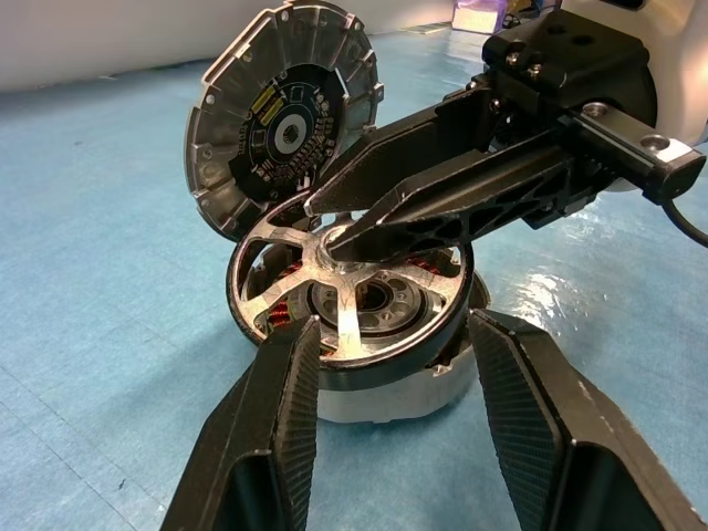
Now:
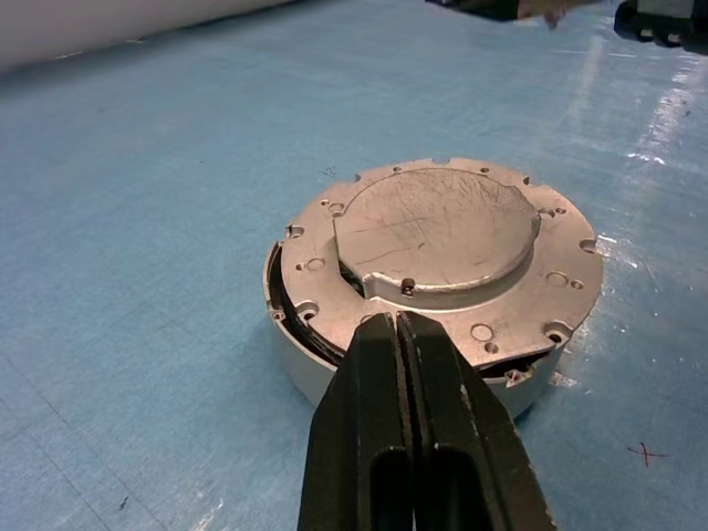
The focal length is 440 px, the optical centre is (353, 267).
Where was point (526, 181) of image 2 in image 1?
hidden
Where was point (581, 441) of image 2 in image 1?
hidden
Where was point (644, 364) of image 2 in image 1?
hidden
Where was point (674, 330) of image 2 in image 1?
[571, 346]
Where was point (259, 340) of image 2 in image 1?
[235, 352]
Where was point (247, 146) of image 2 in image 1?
hidden
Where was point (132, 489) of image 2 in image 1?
[128, 473]
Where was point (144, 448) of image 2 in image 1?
[137, 440]
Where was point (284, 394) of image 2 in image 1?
hidden
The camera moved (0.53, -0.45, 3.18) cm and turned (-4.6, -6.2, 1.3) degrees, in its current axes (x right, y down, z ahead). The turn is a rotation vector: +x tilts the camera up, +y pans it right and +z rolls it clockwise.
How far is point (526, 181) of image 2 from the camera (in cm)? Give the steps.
Same point in image 1: hidden, so can't triangulate
Estimated depth ≈ 15.3 cm
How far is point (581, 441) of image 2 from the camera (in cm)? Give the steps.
Same point in image 1: hidden, so can't triangulate
Estimated depth ≈ 12.3 cm
